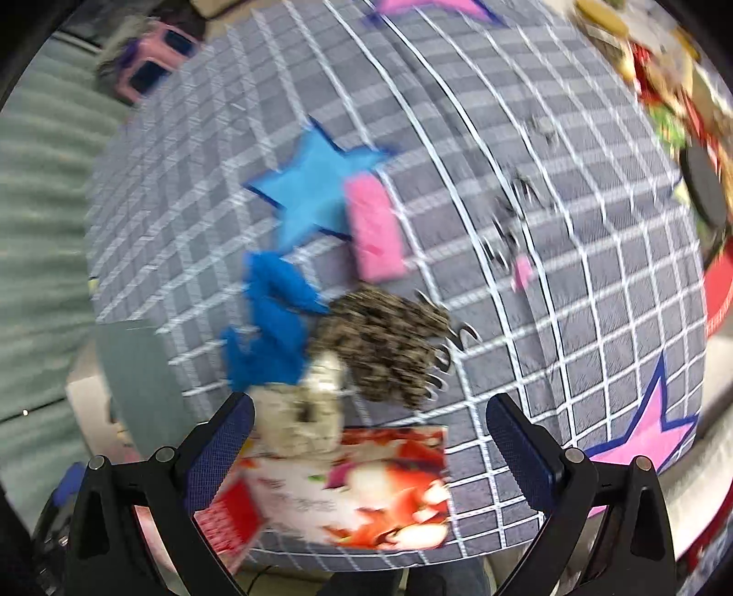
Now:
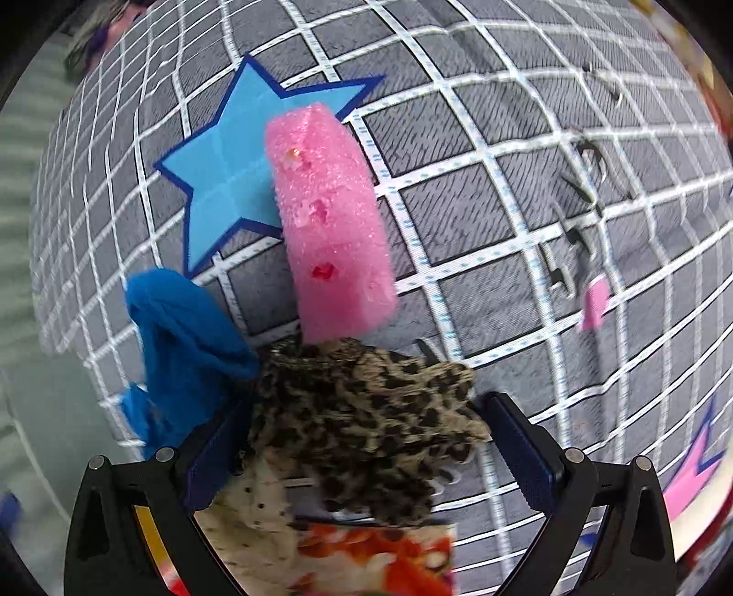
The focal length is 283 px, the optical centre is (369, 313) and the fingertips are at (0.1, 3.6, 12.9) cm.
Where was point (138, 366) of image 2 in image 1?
[225, 322]
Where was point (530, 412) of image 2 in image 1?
[486, 339]
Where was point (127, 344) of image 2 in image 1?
[216, 307]
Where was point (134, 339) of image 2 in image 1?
[224, 302]
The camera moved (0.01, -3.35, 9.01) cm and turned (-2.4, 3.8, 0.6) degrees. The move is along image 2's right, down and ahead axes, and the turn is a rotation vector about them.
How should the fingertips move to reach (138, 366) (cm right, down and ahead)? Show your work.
Match in image 1: (225, 322)
Lens distortion: too large to triangulate
Estimated depth: about 13.9 cm
Right of the camera: about -15.4 cm
Down from the camera: about 3.5 cm
From the fingertips = (right, down, depth) - fingertips = (-15.4, 3.5, 13.9) - (0.1, 3.6, 12.9) = (-15.5, -0.1, 1.0) cm
Is that point where the fingertips would close? no
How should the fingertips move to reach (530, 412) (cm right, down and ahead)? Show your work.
Match in image 1: (486, 339)
Lens distortion: too large to triangulate
Estimated depth: about 10.3 cm
Right of the camera: about 7.0 cm
Down from the camera: about 4.3 cm
From the fingertips = (right, down, depth) - fingertips = (7.0, 4.3, 10.3) - (0.1, 3.6, 12.9) = (6.9, 0.7, -2.6) cm
Is that point where the fingertips would close? no
